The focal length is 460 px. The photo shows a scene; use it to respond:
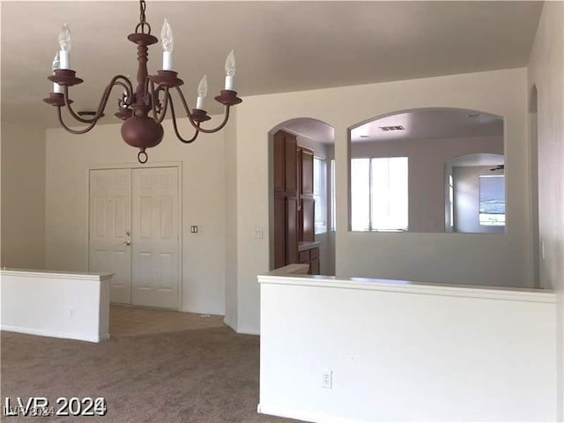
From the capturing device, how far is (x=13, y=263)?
244 inches

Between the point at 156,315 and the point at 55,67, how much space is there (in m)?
4.39

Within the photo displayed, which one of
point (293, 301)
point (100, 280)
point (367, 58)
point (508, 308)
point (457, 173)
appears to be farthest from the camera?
point (457, 173)

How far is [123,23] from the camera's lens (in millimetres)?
2836

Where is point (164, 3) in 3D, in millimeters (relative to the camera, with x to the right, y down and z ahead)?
(-661, -1170, 2570)

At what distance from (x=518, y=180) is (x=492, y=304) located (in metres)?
1.75

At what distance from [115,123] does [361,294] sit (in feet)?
15.8

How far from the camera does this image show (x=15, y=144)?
618 centimetres

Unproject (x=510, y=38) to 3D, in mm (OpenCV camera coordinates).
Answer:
(1549, -1173, 3102)

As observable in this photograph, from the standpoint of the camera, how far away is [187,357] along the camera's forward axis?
4.07m

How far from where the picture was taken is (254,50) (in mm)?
3338

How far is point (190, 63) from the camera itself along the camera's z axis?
3635 millimetres

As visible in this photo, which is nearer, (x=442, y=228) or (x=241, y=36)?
(x=241, y=36)

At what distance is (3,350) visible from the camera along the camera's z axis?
4.28 metres

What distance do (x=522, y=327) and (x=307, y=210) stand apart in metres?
4.60

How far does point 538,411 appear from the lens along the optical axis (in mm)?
2330

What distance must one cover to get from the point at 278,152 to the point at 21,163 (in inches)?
144

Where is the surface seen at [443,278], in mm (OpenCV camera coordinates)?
(1441, 601, 4078)

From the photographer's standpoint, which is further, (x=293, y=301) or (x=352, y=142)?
(x=352, y=142)

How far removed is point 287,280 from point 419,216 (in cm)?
555

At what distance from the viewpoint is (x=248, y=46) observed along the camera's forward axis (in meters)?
3.25

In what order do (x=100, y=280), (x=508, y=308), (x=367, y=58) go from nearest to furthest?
1. (x=508, y=308)
2. (x=367, y=58)
3. (x=100, y=280)

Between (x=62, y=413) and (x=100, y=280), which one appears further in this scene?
(x=100, y=280)
